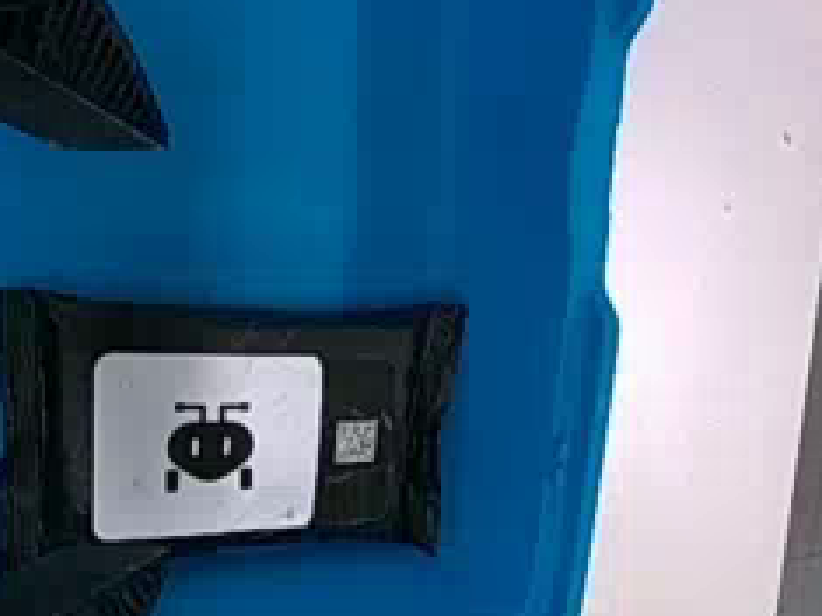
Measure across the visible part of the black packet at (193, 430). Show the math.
True size: about 13.3 cm
Edges: (5, 430), (438, 430)
Size in the image = 438 - 5 = 433 px
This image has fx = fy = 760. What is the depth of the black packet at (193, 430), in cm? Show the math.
Depth = focal length * true size / size in the image = 760 * 13.3 / 433 = 23.3 cm
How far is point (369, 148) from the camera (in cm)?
25.9
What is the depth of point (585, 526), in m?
0.234
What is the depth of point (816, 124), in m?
0.343
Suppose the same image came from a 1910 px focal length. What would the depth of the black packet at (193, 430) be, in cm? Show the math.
Depth = focal length * true size / size in the image = 1910 * 13.3 / 433 = 58.7 cm
